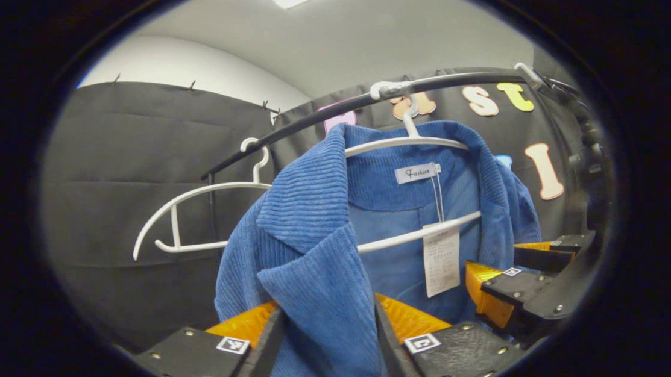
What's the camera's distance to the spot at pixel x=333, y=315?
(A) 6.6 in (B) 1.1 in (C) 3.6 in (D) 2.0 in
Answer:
(C) 3.6 in
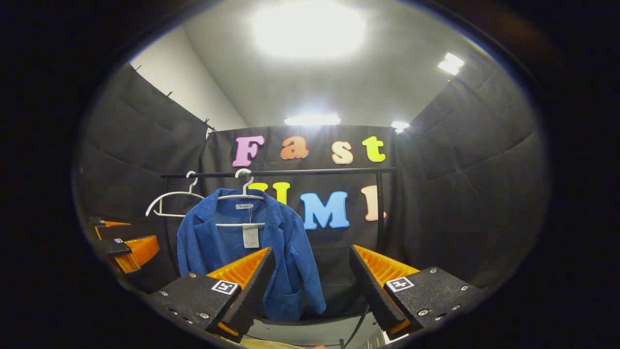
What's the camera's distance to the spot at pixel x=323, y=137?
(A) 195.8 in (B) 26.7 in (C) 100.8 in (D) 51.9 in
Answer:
(D) 51.9 in
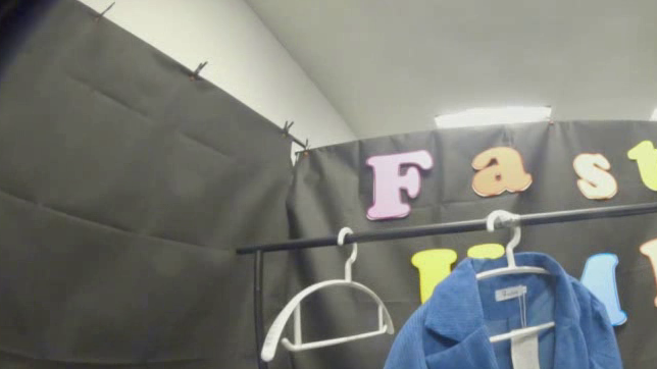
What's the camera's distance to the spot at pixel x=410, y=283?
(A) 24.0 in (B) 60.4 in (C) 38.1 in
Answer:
(C) 38.1 in
